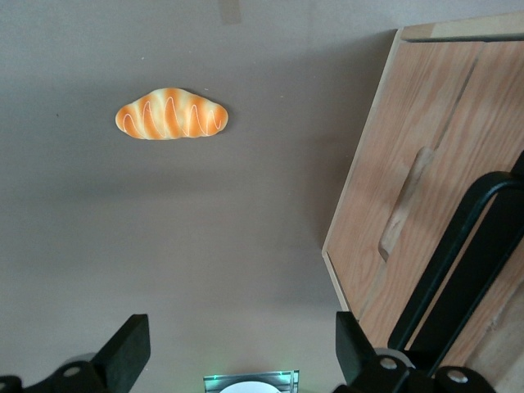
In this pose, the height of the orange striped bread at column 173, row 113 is 3.7cm.
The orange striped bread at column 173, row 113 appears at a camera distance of 38.0cm.
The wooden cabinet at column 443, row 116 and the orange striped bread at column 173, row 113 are 28.8cm apart.
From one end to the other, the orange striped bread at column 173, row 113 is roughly 13.4cm.
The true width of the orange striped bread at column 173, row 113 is 5.9cm.
